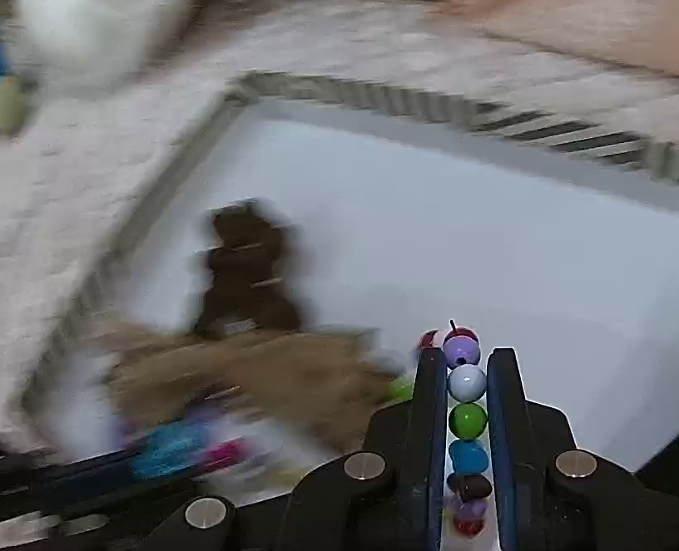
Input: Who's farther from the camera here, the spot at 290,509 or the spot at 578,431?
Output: spot at 578,431
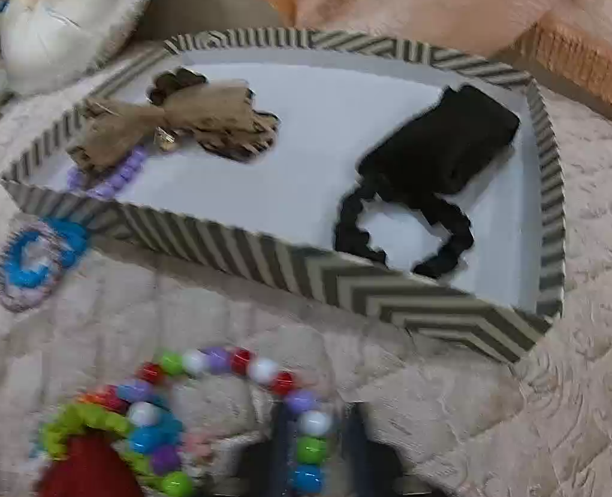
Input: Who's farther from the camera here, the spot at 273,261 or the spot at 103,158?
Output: spot at 103,158
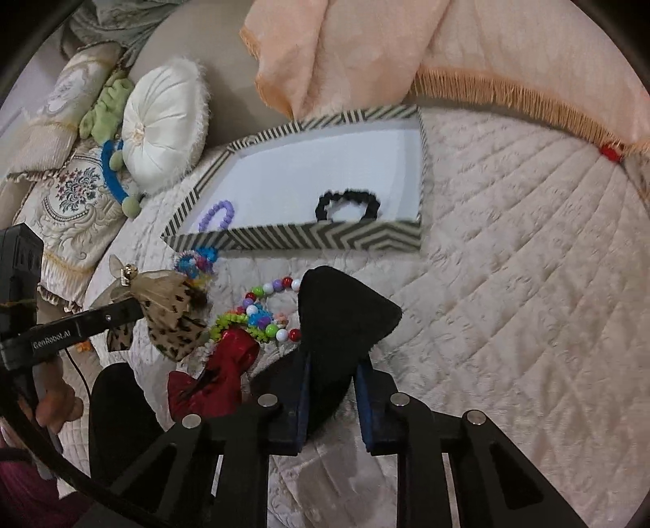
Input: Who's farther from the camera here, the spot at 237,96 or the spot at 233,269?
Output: spot at 237,96
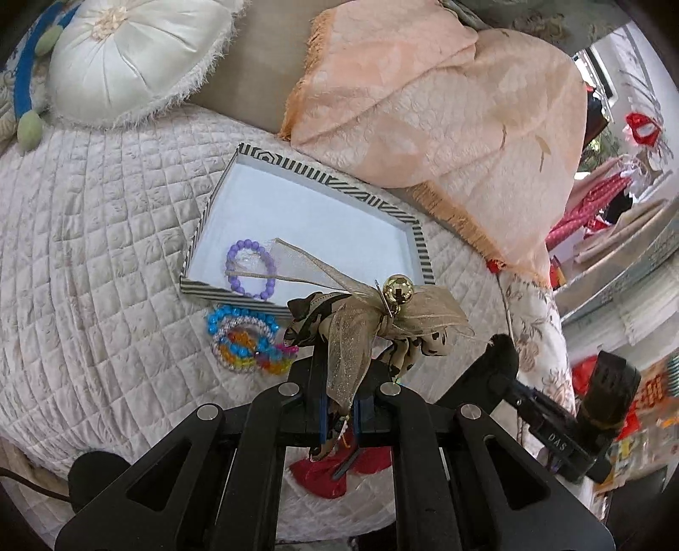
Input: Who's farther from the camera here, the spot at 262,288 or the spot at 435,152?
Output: spot at 435,152
